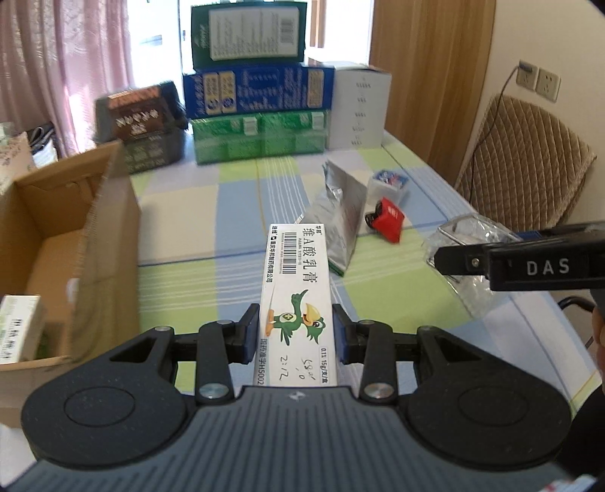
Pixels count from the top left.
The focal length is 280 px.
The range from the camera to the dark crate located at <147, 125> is 436 mm.
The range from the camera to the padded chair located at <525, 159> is 618 mm.
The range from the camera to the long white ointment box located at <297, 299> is 138 mm.
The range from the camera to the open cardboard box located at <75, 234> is 357 mm.
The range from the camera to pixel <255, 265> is 340 mm.
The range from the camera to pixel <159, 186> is 465 mm.
